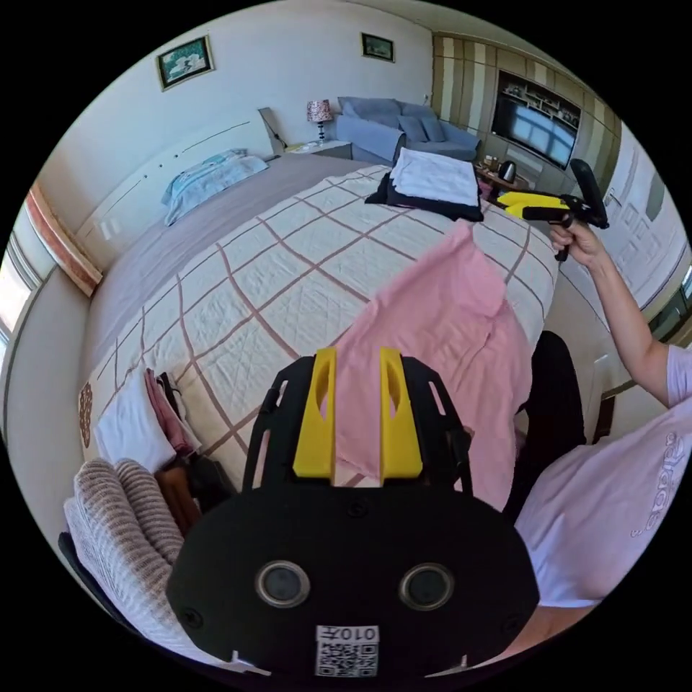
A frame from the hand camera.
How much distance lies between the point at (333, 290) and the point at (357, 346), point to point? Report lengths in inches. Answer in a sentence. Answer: The point at (357, 346) lies at a distance from the point at (333, 290) of about 6.7 inches.
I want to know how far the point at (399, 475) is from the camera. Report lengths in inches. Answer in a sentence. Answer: The camera depth at the point at (399, 475) is 2.4 inches.
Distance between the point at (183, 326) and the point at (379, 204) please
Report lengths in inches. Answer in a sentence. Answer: The Euclidean distance from the point at (183, 326) to the point at (379, 204) measures 32.6 inches.
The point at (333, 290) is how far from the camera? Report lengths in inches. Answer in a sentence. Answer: The image puts the point at (333, 290) at a depth of 19.2 inches.
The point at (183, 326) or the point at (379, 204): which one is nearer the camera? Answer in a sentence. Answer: Comparing how far the point at (183, 326) and the point at (379, 204) are from the camera, the nearer is the point at (183, 326).
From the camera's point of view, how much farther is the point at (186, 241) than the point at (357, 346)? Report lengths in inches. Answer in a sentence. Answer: The range offset of the point at (186, 241) beyond the point at (357, 346) is 12.7 inches.
